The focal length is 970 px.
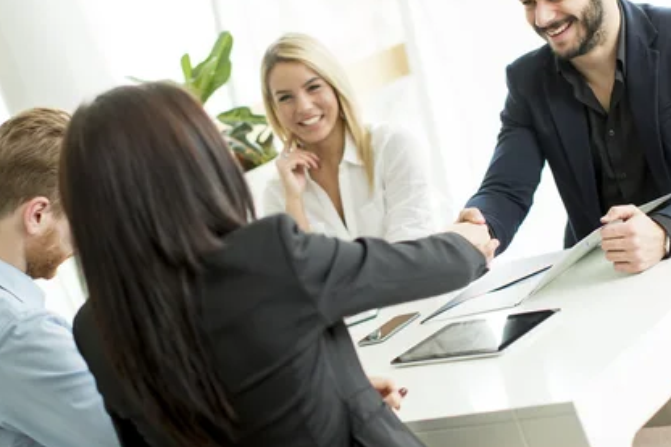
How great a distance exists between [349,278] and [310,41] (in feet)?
5.96

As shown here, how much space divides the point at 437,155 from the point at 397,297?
2.41 metres

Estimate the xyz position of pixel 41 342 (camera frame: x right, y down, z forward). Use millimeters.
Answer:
(-415, 168, 1370)

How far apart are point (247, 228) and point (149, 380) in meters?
0.19

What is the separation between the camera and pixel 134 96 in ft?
3.42

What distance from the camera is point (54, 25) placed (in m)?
3.15

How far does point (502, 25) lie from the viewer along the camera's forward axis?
3.20m

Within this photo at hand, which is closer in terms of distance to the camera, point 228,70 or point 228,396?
point 228,396

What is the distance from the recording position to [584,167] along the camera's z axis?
2.02 m

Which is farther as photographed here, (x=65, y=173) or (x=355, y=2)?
(x=355, y=2)

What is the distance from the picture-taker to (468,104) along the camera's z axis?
3.38 m

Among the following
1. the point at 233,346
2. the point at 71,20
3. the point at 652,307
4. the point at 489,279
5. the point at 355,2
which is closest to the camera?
the point at 233,346

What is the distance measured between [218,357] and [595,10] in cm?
127

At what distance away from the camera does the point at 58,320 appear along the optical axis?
141cm

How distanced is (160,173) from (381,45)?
9.43ft

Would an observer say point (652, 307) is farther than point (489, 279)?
No

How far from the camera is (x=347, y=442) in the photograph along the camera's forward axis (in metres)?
1.03

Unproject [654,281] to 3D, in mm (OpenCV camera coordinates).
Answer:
(469, 85, 1428)

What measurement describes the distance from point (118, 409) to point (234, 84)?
3.33 metres

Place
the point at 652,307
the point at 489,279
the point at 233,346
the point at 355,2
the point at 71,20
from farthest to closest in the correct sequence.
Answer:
the point at 355,2, the point at 71,20, the point at 489,279, the point at 652,307, the point at 233,346

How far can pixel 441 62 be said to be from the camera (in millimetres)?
3357

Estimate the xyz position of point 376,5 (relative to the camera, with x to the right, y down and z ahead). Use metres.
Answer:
(0.16, -0.86, 3.78)

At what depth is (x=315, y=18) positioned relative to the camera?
4022 mm
